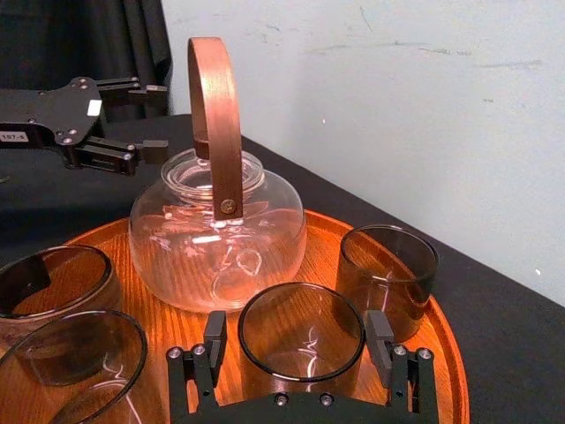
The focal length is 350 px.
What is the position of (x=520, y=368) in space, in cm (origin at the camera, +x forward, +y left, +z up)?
(23.4, -16.0, -10.3)

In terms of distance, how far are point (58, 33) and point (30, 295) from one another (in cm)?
78.6

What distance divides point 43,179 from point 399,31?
19.28 inches

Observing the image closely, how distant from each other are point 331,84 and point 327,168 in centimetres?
11.3

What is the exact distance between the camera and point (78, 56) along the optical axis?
0.819 m

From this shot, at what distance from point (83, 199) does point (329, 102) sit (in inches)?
13.22

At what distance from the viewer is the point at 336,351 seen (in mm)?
189

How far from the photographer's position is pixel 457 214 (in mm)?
350

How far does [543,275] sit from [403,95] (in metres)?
0.216

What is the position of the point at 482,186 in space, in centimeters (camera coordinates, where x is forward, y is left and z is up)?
(32.3, -18.5, 2.9)

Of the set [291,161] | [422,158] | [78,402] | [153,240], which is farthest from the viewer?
[291,161]

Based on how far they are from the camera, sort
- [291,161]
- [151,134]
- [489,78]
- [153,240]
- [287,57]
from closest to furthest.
[153,240] < [489,78] < [287,57] < [291,161] < [151,134]

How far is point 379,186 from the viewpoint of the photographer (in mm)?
426

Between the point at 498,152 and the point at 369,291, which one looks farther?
the point at 498,152

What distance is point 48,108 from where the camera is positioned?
0.893ft

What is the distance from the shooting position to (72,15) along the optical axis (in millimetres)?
787

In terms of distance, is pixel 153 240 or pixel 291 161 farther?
pixel 291 161

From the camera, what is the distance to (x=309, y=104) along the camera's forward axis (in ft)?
1.610

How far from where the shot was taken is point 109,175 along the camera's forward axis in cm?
49.3

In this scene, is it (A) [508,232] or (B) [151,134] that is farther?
(B) [151,134]

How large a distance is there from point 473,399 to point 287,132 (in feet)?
1.423

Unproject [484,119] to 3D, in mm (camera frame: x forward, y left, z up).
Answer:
(306, -178, 87)

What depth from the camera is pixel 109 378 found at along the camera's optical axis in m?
0.218
